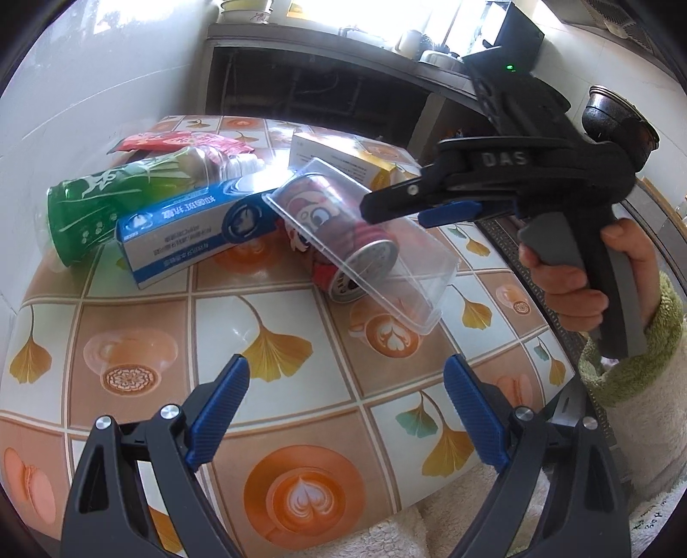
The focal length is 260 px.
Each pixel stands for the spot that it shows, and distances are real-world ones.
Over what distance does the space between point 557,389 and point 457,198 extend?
26.7cm

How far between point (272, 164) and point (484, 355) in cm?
35.6

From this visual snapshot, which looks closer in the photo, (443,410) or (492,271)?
(443,410)

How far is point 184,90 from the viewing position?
583 millimetres

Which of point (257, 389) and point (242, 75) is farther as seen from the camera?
point (242, 75)

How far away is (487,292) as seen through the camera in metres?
0.273

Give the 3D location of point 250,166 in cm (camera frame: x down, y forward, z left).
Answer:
(-12.2, 23.0, 9.2)

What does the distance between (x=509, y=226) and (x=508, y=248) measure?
103 millimetres

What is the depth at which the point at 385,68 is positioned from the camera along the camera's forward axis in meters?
0.884

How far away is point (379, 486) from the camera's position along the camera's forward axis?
0.404 feet

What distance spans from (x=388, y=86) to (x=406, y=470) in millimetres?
1610

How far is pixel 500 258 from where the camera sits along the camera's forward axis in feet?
1.127

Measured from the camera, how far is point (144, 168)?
149mm

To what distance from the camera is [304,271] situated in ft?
0.709

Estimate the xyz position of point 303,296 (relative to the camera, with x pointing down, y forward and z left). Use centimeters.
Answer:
(0.6, 19.9, 3.1)

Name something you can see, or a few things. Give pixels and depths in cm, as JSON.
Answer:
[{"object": "table", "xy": [301, 386], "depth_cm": 15.2}]

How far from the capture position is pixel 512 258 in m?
0.713

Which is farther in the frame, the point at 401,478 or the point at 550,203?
the point at 401,478
